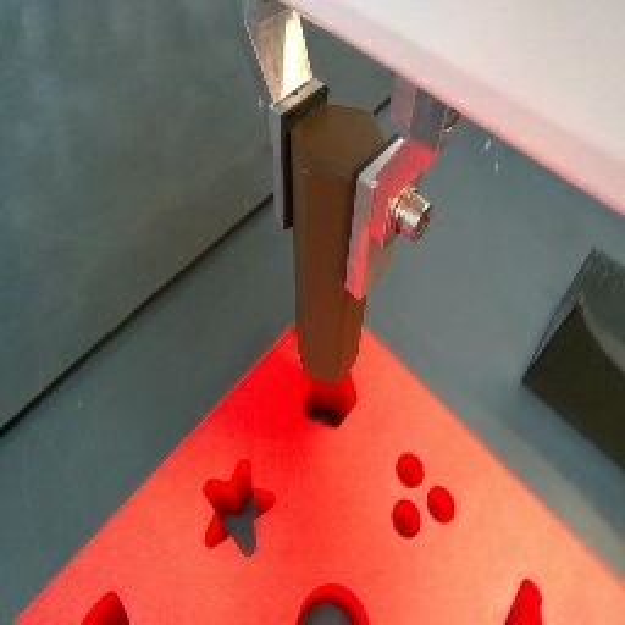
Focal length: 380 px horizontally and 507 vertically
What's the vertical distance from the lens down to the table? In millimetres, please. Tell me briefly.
It's 254 millimeters up.
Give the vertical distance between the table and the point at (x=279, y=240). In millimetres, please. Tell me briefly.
Its height is 0 millimeters.
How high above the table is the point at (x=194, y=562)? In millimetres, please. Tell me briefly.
Its height is 50 millimeters.
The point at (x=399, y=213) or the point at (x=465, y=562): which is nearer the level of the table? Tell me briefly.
The point at (x=465, y=562) is lower.
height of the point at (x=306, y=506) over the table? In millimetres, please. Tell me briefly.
Its height is 50 millimeters.
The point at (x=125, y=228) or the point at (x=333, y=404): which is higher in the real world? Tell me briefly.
The point at (x=125, y=228) is higher.
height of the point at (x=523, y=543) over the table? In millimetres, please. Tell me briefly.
It's 50 millimeters up.
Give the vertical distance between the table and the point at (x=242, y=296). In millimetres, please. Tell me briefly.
It's 0 millimeters up.
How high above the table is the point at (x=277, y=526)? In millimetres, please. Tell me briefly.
It's 50 millimeters up.
